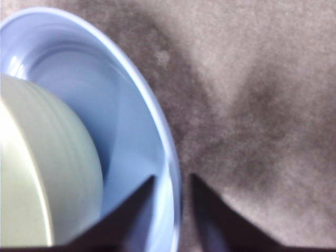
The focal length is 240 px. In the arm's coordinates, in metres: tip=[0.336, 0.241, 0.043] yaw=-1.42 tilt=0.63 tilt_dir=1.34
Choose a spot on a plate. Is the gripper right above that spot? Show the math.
Plate: at (127, 121)
Where the gripper would land: (174, 182)
Gap right in the picture ~ -0.034 m
Gap up in the picture ~ 0.029 m
Picture right, in the arm's axes = (cos(yaw), sin(yaw)) = (cos(-1.42), sin(-1.42)) = (0.150, -0.989)
Picture up, in the arm's axes = (-sin(yaw), cos(yaw)) = (0.989, 0.150)
Move = gap right * picture right + gap up * picture up = -0.034 * (0.150, -0.989) + 0.029 * (0.989, 0.150) = (0.024, 0.038) m
Goal = tip + move = (0.336, 0.241) + (0.024, 0.038) = (0.360, 0.279) m
Distance to move = sqrt(0.024**2 + 0.038**2) = 0.045 m
Lined up (within 0.02 m)? 0.045 >= 0.02, so no
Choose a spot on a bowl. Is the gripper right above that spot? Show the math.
Bowl: at (48, 179)
Where the gripper would land: (174, 182)
Gap right in the picture ~ -0.033 m
Gap up in the picture ~ 0.009 m
Picture right, in the arm's axes = (cos(yaw), sin(yaw)) = (cos(-1.42), sin(-1.42)) = (0.150, -0.989)
Picture up, in the arm's axes = (-sin(yaw), cos(yaw)) = (0.989, 0.150)
Move = gap right * picture right + gap up * picture up = -0.033 * (0.150, -0.989) + 0.009 * (0.989, 0.150) = (0.004, 0.034) m
Goal = tip + move = (0.336, 0.241) + (0.004, 0.034) = (0.340, 0.275) m
Distance to move = sqrt(0.004**2 + 0.034**2) = 0.034 m
Lined up (within 0.02 m)? 0.034 >= 0.02, so no
